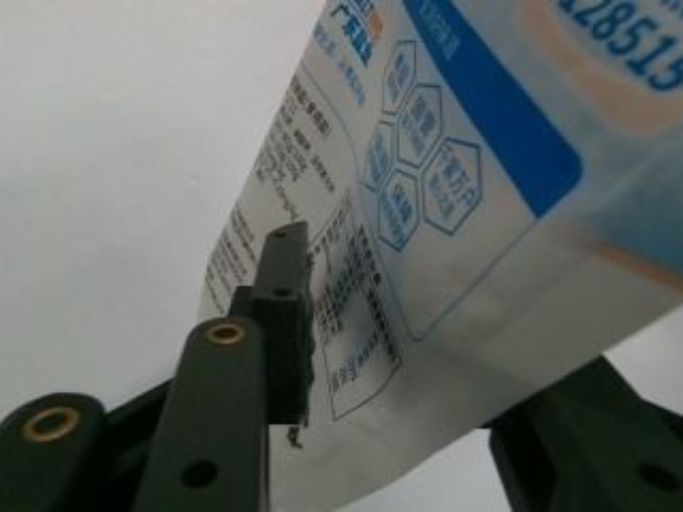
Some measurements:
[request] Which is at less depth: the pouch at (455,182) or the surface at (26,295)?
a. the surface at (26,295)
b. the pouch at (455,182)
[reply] b. the pouch at (455,182)
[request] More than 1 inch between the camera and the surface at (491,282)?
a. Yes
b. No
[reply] a. Yes
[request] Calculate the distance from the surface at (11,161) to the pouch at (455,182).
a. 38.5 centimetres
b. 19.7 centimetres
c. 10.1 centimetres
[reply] b. 19.7 centimetres
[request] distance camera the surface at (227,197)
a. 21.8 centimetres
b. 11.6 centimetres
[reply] a. 21.8 centimetres
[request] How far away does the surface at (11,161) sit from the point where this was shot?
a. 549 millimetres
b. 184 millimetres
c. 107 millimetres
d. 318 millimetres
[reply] b. 184 millimetres
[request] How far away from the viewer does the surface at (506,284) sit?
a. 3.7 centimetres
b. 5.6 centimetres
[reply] b. 5.6 centimetres
